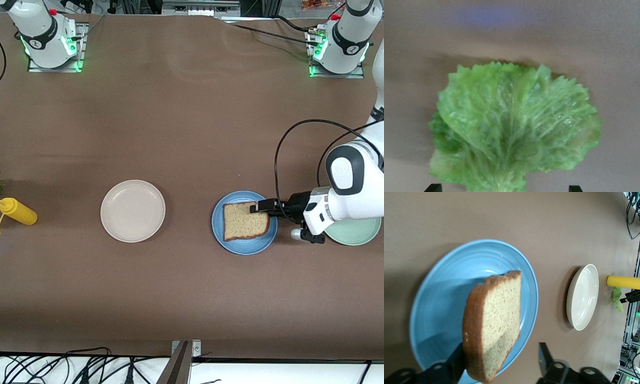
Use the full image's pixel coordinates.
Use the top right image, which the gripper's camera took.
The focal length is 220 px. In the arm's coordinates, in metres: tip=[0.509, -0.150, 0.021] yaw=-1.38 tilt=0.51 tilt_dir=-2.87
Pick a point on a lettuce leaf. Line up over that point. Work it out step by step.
Lettuce leaf: pixel (512, 141)
Going straight down, the gripper lands at: (507, 190)
Offset right in the image: about 0.006 m
Offset up in the image: about 0.046 m
Image right, in the arm's axes = (cos(yaw), sin(yaw)) = (cos(-1.38), sin(-1.38)) = (0.190, -0.982)
Image up, in the arm's axes = (-sin(yaw), cos(yaw)) = (0.982, 0.190)
Move = offset right * image right + offset up * image up = 0.006 * (0.190, -0.982) + 0.046 * (0.982, 0.190) = (0.046, 0.003) m
Target = tip + move = (0.509, -0.150) + (0.046, 0.003) = (0.555, -0.147) m
Length of the move = sqrt(0.046^2 + 0.003^2) = 0.046 m
Already lined up (within 0.02 m)? 0.046 >= 0.02, so no
